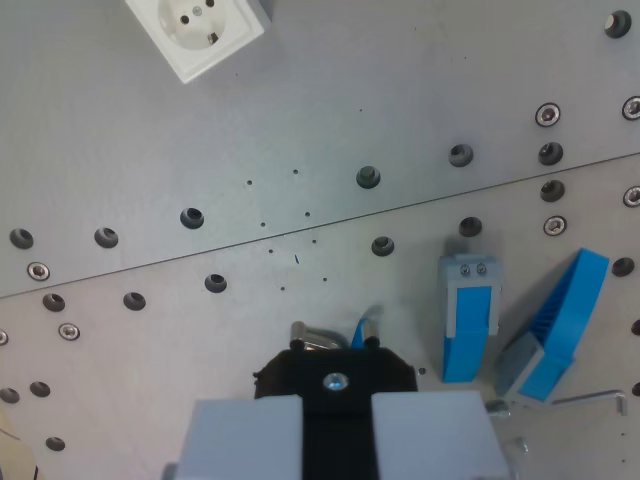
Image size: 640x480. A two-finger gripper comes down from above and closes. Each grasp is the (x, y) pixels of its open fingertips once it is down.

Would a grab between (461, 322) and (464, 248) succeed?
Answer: No

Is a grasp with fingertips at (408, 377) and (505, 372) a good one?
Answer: No

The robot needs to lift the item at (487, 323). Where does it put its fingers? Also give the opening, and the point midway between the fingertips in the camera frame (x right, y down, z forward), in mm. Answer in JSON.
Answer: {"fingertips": [[417, 310], [506, 314]], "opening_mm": 74, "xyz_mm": [116, 49, 504]}

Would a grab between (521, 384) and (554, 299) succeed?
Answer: No

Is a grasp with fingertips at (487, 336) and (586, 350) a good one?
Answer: Yes

